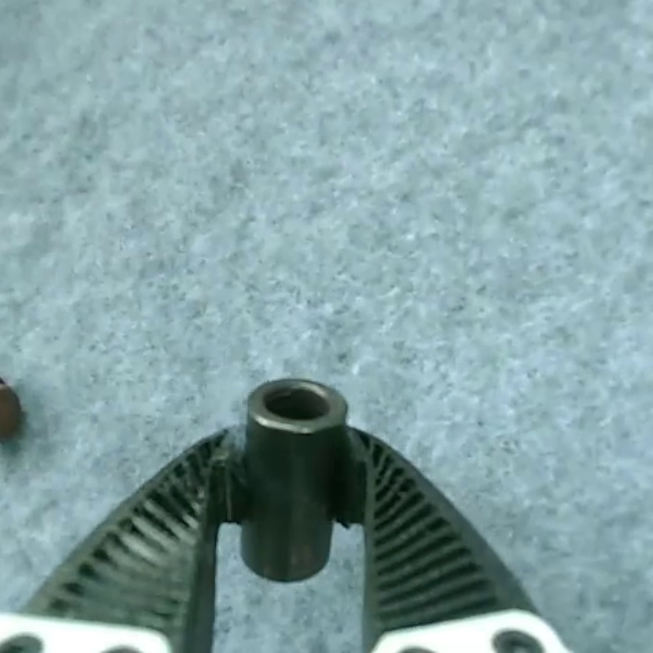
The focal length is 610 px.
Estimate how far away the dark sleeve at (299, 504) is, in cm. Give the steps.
Real span ≈ 3.9 cm
Edges: (292, 581), (312, 380)
Span in pixels = sqrt((312 - 292)^2 + (581 - 380)^2) = 202 px
Depth = focal length * real span / span in pixels = 610 * 3.9 / 202 = 11.8 cm
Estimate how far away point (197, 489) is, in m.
0.102
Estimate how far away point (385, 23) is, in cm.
16.1
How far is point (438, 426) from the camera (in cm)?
13.9
